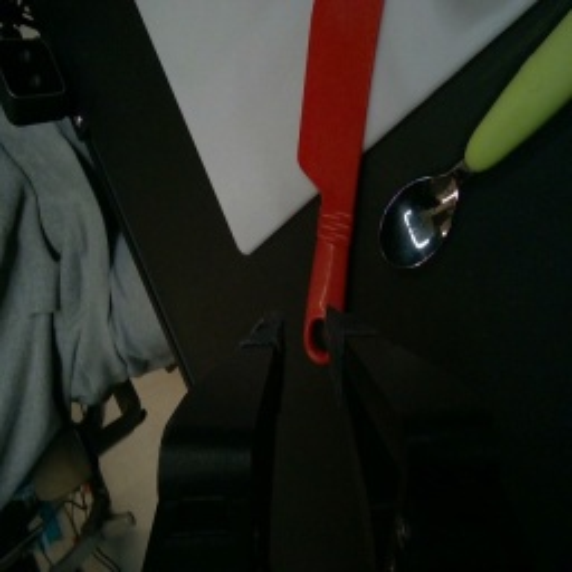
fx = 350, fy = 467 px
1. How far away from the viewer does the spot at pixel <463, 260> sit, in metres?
0.190
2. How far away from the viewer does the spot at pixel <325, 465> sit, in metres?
0.264
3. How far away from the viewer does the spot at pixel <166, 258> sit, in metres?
0.306
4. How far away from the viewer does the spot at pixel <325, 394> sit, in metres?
0.252
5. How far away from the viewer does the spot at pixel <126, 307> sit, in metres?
0.605
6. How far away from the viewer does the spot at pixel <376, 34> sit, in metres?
0.183
